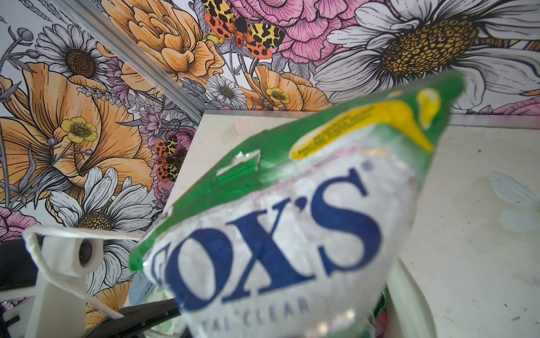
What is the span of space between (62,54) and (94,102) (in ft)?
0.31

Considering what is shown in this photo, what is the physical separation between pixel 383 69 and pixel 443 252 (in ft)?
0.94

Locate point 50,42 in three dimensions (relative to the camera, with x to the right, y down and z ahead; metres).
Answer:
(-0.438, -0.255, 0.386)

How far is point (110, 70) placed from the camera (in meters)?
0.47

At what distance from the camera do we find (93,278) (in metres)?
0.53

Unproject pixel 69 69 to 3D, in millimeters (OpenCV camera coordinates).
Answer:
(-429, -218, 413)

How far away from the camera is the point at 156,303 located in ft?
0.52

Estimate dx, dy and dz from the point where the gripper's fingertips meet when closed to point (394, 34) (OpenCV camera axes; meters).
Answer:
(0.178, -0.235, 0.167)

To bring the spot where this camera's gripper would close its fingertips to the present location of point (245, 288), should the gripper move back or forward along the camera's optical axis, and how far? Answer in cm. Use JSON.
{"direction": "back", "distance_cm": 3.5}

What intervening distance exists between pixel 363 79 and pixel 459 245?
29.0 centimetres

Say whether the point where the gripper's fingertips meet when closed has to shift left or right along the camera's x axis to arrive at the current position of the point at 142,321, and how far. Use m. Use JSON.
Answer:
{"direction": "left", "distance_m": 0.095}

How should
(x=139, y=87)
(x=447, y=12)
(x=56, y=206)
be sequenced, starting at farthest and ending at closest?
1. (x=139, y=87)
2. (x=56, y=206)
3. (x=447, y=12)

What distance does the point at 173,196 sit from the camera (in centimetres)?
62.0

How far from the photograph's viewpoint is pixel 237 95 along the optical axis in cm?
52.9

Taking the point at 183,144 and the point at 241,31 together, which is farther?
the point at 183,144

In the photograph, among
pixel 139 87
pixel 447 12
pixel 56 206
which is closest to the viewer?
pixel 447 12

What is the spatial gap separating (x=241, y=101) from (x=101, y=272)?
1.999 feet

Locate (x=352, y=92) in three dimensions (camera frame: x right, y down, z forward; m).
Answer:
(0.177, -0.158, 0.381)

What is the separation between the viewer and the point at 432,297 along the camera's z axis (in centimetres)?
27.9

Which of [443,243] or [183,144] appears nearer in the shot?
[443,243]

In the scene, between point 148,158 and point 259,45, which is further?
point 148,158

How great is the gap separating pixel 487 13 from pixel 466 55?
2.06 inches

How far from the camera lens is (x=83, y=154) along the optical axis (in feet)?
1.50

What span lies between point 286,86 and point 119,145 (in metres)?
0.47

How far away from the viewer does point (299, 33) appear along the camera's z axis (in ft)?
1.01

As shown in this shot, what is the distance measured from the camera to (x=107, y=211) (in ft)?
1.71

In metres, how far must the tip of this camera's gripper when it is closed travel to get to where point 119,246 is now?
0.66
